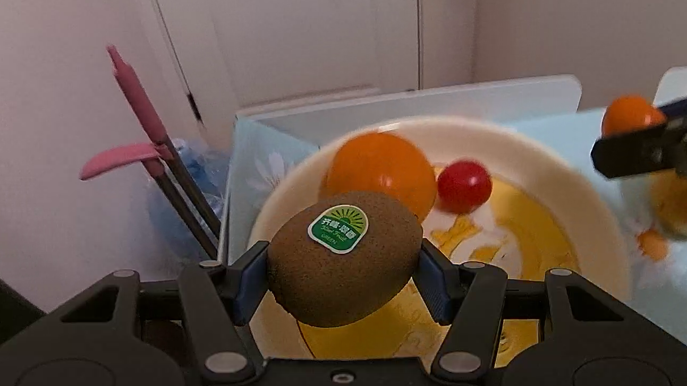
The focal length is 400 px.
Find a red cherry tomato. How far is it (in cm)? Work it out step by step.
Position in the image: (464, 187)
Edges: (464, 160), (464, 214)
Apparent size = 214 - 160 = 54 px
True size ≈ 3.2 cm
Depth = focal length × true size / apparent size = 400 × 3.2 / 54 = 23.7 cm
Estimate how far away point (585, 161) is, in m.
0.26
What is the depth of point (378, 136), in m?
0.22
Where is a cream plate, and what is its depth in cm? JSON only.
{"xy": [583, 195], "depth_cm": 20.0}
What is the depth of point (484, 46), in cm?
114.8
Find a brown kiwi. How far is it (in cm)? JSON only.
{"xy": [344, 258], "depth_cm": 12.4}
